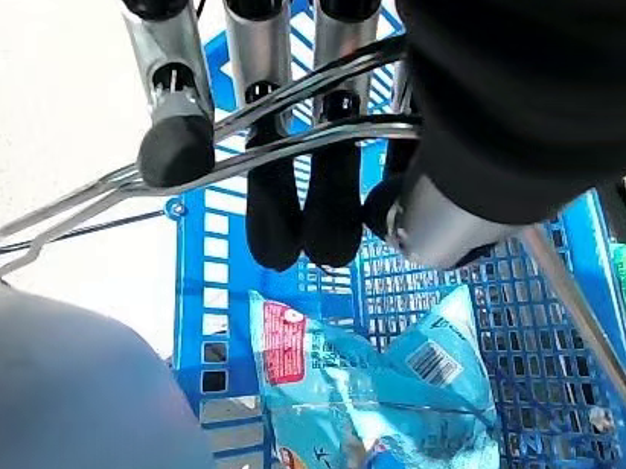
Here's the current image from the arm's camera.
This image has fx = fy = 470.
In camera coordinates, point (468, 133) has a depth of 3 in.
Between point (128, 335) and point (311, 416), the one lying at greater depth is point (311, 416).
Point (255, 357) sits 15 in from the camera.
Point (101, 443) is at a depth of 5 in.
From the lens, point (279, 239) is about 5 in away.
